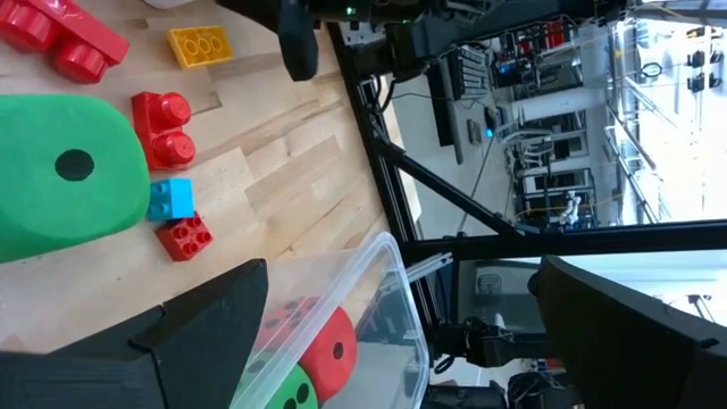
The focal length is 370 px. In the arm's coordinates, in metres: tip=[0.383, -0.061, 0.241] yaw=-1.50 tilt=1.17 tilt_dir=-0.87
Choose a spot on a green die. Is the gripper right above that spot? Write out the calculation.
Green die: at (57, 183)
Spot straight below the gripper: (22, 281)
Offset right in the picture: about -0.022 m, after correcting for the viewing angle (in raw pixels, the point is right of the landing spot)
Offset up in the picture: about 0.047 m
Picture right, in the arm's axes = (cos(yaw), sin(yaw)) = (cos(-1.50), sin(-1.50)) = (0.071, -0.997)
Picture up, in the arm's axes = (-sin(yaw), cos(yaw)) = (0.997, 0.071)
Move = offset right * picture right + offset up * picture up = -0.022 * (0.071, -0.997) + 0.047 * (0.997, 0.071) = (0.045, 0.025) m
Goal = tip + move = (0.383, -0.061) + (0.045, 0.025) = (0.428, -0.036) m
Length of the move = sqrt(0.045^2 + 0.025^2) = 0.051 m
Lined up (within 0.02 m)? 0.051 >= 0.02, so no
